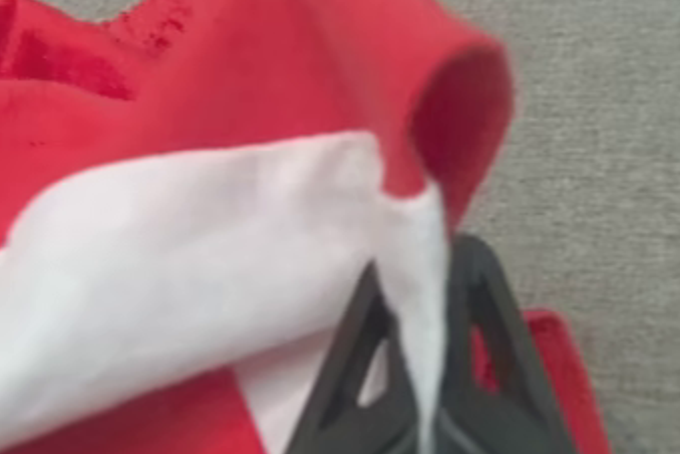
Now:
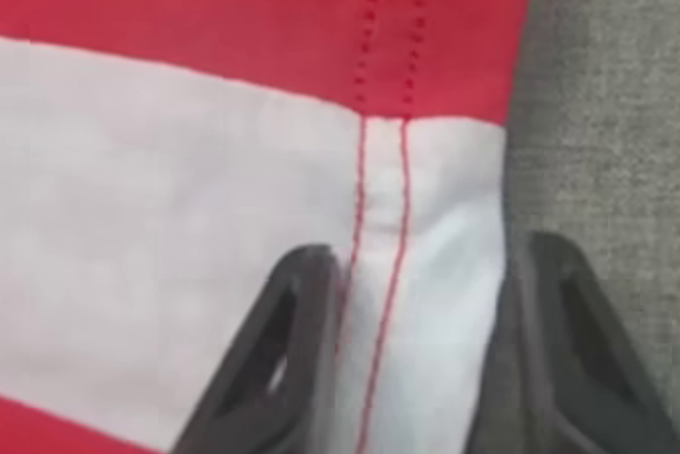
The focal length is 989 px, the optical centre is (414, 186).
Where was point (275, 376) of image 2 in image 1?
on the gripper
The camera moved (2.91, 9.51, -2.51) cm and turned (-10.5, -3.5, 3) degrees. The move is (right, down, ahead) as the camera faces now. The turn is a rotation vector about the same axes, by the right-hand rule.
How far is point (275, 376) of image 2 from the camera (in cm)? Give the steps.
Match in image 1: it moves with the camera, so can't triangulate
Estimated depth ≈ 8.5 cm
